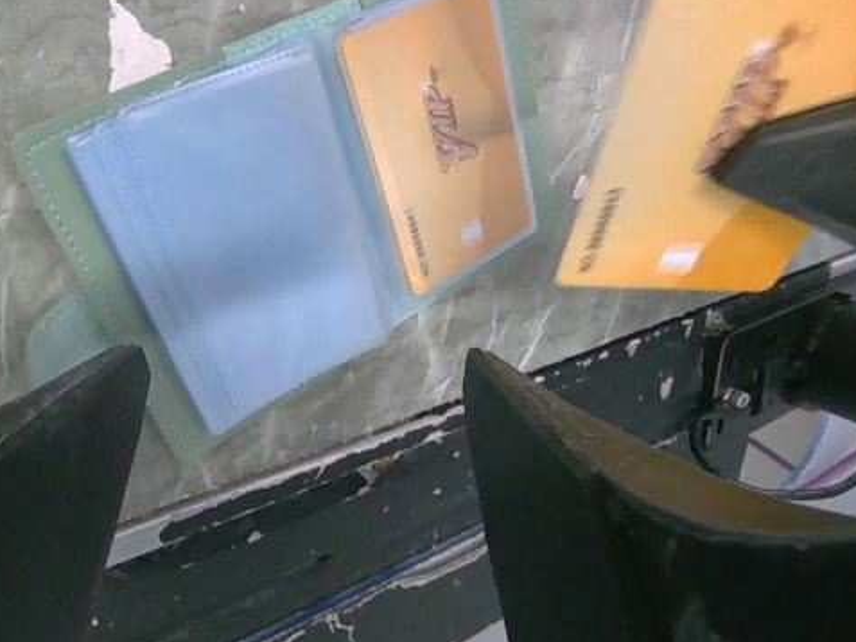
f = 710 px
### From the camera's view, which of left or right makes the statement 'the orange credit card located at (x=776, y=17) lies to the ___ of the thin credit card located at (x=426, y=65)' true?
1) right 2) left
1

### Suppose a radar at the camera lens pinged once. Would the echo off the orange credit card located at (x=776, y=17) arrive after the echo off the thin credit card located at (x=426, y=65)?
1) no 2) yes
1

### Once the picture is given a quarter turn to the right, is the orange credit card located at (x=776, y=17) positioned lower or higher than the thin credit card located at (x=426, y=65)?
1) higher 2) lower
2

